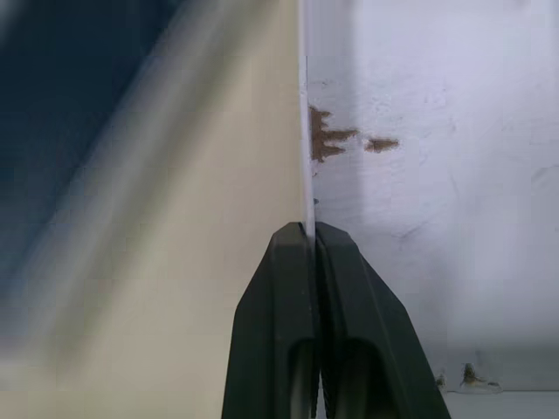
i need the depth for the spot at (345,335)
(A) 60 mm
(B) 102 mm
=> (A) 60 mm
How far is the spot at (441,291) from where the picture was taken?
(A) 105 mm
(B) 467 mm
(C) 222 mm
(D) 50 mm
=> (A) 105 mm
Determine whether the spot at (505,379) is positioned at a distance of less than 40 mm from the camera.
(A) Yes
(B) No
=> (B) No
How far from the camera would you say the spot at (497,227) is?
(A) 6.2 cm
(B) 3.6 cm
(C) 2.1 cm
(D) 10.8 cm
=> (D) 10.8 cm
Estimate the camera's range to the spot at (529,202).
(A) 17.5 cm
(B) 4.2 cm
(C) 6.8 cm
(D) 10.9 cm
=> (D) 10.9 cm
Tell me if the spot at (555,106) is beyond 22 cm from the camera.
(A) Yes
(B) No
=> (B) No
